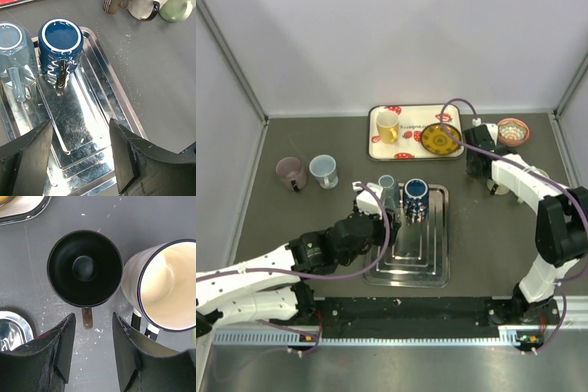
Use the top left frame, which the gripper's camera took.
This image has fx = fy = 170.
The off-center distance of the dark blue mug near (61, 40) from the gripper centerline is 34 millimeters to the left.
The axial distance from the jaws to the dark blue mug near (61, 40) is 192 millimeters.
The approach-axis offset between the TCP and the metal tray near (119, 105) is 154 millimeters.
Measured from the fingertips, the pale blue mug near (9, 42) is 179 millimeters away.
